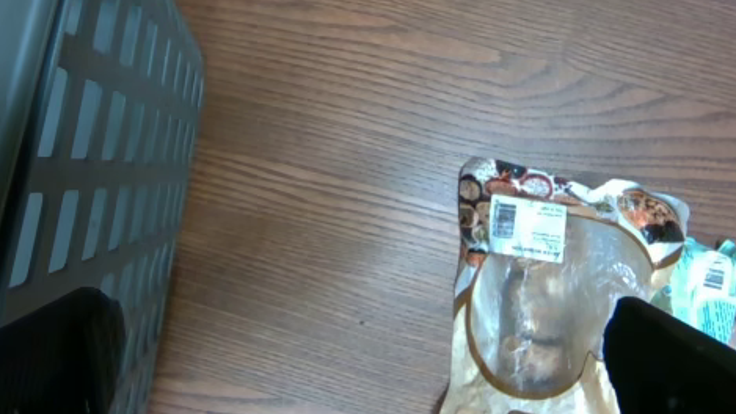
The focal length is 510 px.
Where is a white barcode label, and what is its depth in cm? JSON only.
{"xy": [526, 221], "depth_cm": 34.1}
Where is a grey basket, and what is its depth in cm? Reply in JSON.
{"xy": [32, 77], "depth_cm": 10.0}
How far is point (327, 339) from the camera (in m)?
0.367
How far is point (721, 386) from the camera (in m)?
0.067
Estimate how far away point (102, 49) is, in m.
0.167
